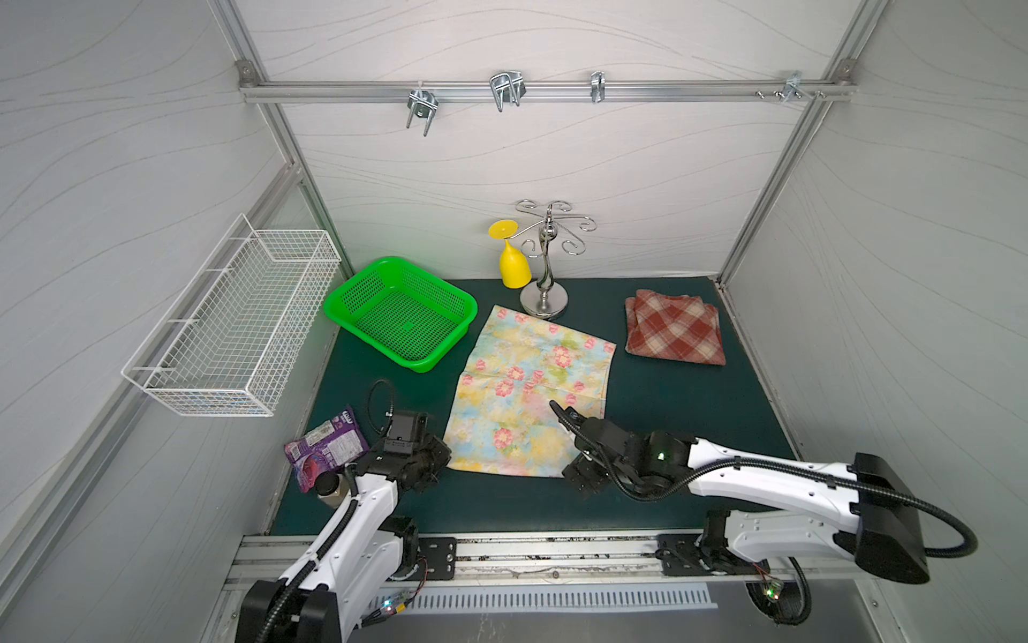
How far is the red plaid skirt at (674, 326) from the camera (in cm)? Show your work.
Opposite edges: (625, 320), (722, 333)
Real size ~ 26.2 cm
Size in the image = sqrt((722 - 625)**2 + (333 - 320)**2) = 98 px
Focal length ~ 390 px
Distance from the camera = focal length * real size / size in the image = 390 * 26.2 / 98 = 104.3 cm
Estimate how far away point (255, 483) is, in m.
0.810
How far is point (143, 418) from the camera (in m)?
0.552
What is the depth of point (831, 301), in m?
0.852
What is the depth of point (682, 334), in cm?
107.8
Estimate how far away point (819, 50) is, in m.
0.801
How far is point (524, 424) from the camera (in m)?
0.924
